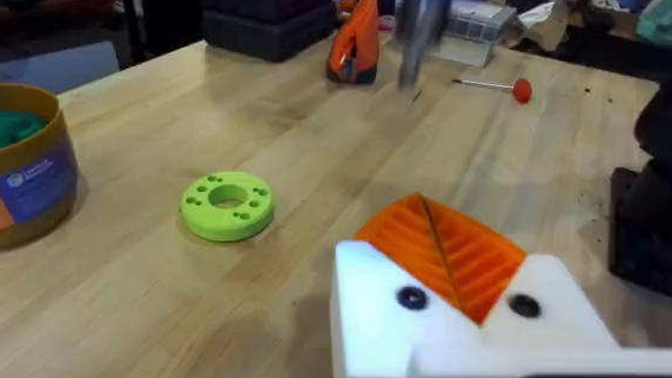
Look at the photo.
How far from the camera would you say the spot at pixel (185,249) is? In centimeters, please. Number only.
38.1

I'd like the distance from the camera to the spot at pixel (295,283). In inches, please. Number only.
14.3

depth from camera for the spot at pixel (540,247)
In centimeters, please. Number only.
42.8

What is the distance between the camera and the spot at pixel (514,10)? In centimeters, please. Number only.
84.0

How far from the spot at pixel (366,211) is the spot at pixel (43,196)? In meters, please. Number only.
0.295

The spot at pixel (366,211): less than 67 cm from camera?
Yep

